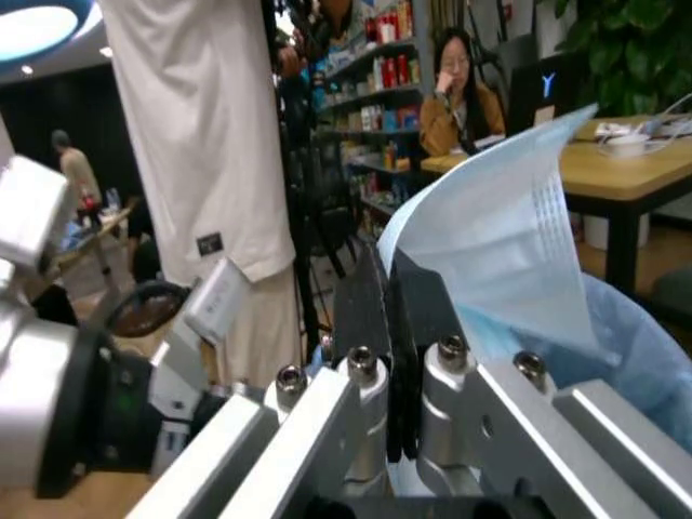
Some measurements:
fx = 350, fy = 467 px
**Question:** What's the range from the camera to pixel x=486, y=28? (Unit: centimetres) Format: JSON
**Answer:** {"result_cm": 300.4}

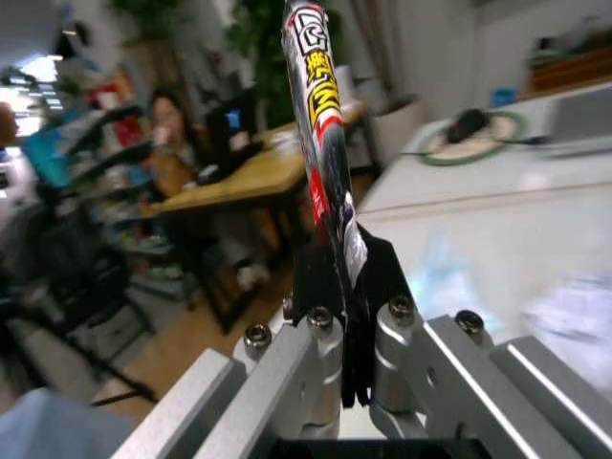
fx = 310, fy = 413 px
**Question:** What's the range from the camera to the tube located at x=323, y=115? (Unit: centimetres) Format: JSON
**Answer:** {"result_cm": 12.7}

